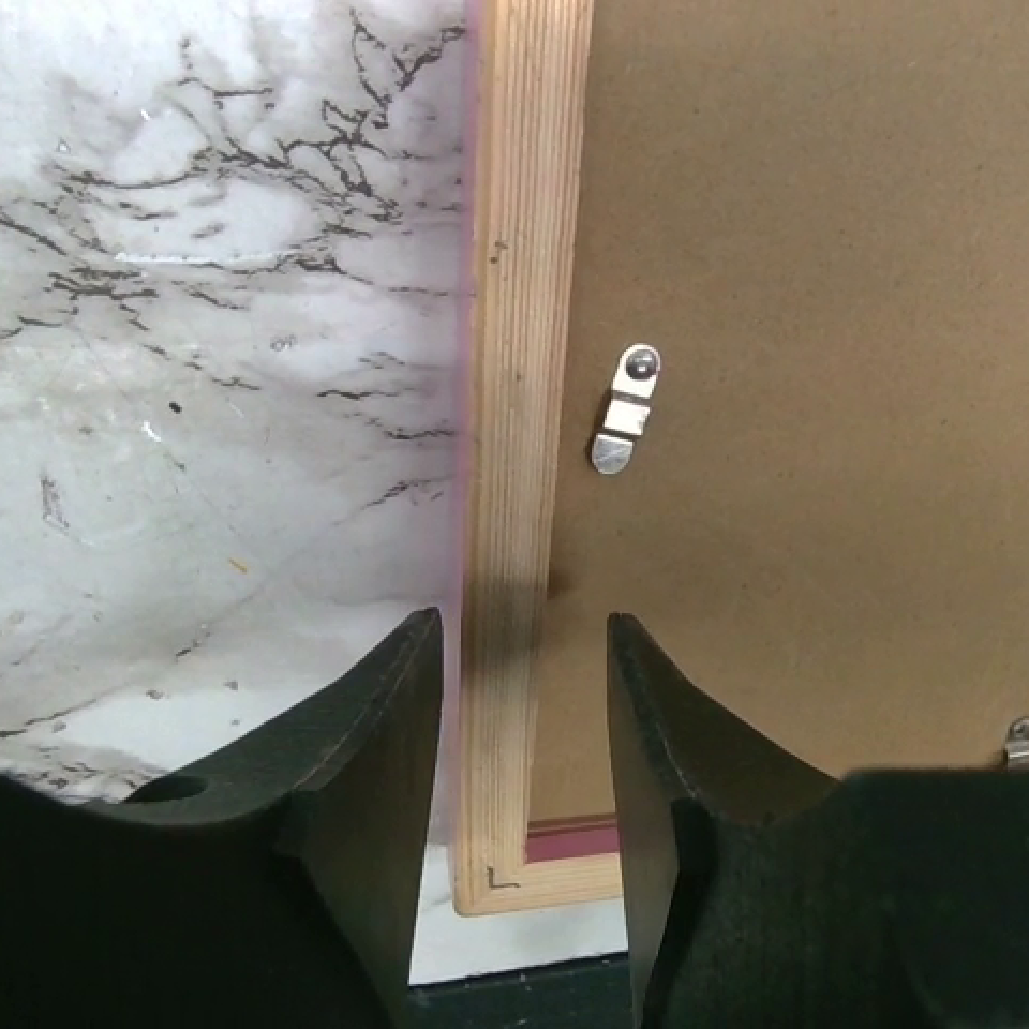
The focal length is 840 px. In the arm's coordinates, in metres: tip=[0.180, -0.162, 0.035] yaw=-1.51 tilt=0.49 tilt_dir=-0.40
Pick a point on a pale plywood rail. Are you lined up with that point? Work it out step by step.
Pale plywood rail: pixel (534, 41)
Going straight down, the gripper lands at: (519, 618)
Gap right in the picture: about 0.004 m
Gap up in the picture: about 0.092 m
Picture right, in the arm's axes = (cos(yaw), sin(yaw)) = (cos(-1.51), sin(-1.51)) = (0.061, -0.998)
Picture up, in the arm's axes = (-sin(yaw), cos(yaw)) = (0.998, 0.061)
Move = gap right * picture right + gap up * picture up = 0.004 * (0.061, -0.998) + 0.092 * (0.998, 0.061) = (0.092, 0.002) m
New position = tip + move = (0.180, -0.162) + (0.092, 0.002) = (0.272, -0.160) m
Distance to move = sqrt(0.092^2 + 0.002^2) = 0.092 m
Lined up (within 0.02 m)? 0.092 >= 0.02, so no
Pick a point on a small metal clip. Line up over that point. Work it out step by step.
Small metal clip: pixel (637, 365)
Going straight down, the gripper lands at: (519, 618)
Gap right in the picture: about 0.024 m
Gap up in the picture: about 0.044 m
Picture right, in the arm's axes = (cos(yaw), sin(yaw)) = (cos(-1.51), sin(-1.51)) = (0.061, -0.998)
Picture up, in the arm's axes = (-sin(yaw), cos(yaw)) = (0.998, 0.061)
Move = gap right * picture right + gap up * picture up = 0.024 * (0.061, -0.998) + 0.044 * (0.998, 0.061) = (0.045, -0.021) m
New position = tip + move = (0.180, -0.162) + (0.045, -0.021) = (0.225, -0.183) m
Distance to move = sqrt(0.045^2 + (-0.021)^2) = 0.050 m
Lined up to begin with (within 0.02 m)? 0.050 >= 0.02, so no
